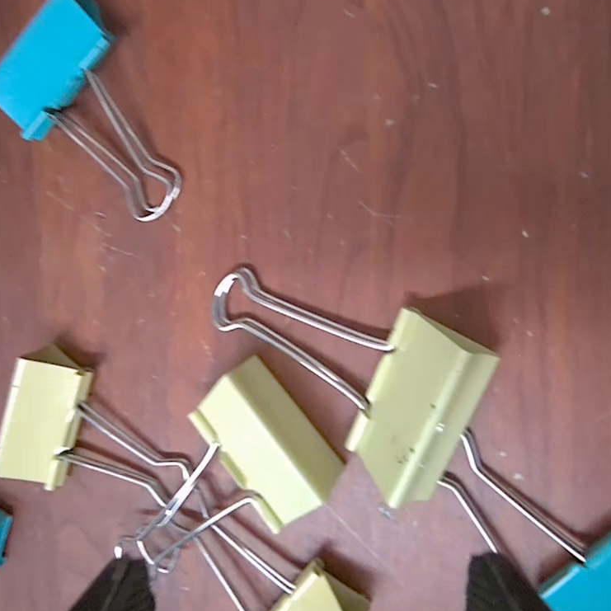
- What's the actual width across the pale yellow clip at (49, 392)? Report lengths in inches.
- 1.1 in.
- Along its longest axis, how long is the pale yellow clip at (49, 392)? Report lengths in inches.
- 2.0 in.
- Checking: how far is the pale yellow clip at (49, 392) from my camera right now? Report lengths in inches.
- 8.7 in.
